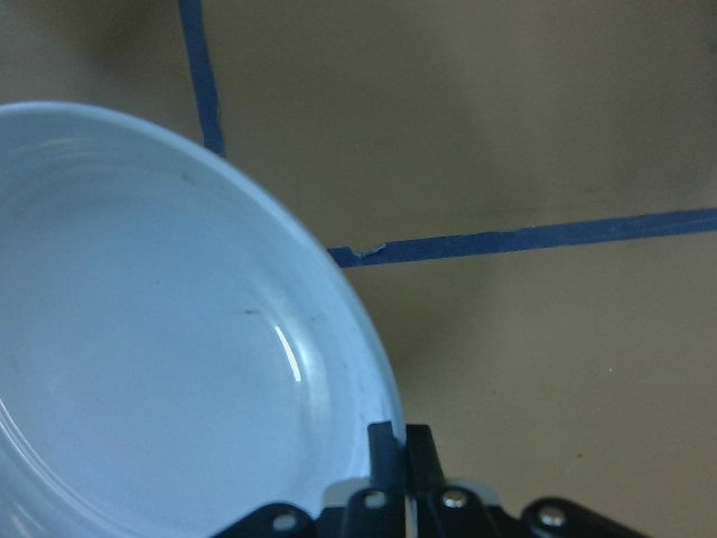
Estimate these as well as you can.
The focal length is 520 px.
Length of the straight line joining the surface at x=297, y=44 and the surface at x=621, y=472? I need it in cm.

24.8 centimeters.

How far are the surface at x=502, y=373 and the surface at x=467, y=337 from each other? I need it in cm.

2.4 centimeters.

Q: distance between the surface at x=625, y=330 and the surface at x=357, y=47? I need it in cm.

17.0 centimeters.

distance camera the surface at x=621, y=472
I need it in cm.

25.0 centimeters.

From the camera, how far is the surface at x=357, y=47? I need it in cm.

21.6 centimeters.

At what distance from the camera does the surface at x=625, y=330 appear? I need it in cm.

23.3 centimeters.

Tell me how far into the scene the surface at x=502, y=373 sits, measured from the camera. I need it in cm.

24.4 centimeters.

Estimate the distance from the camera to the surface at x=467, y=337. I need it in cm.

24.2 centimeters.

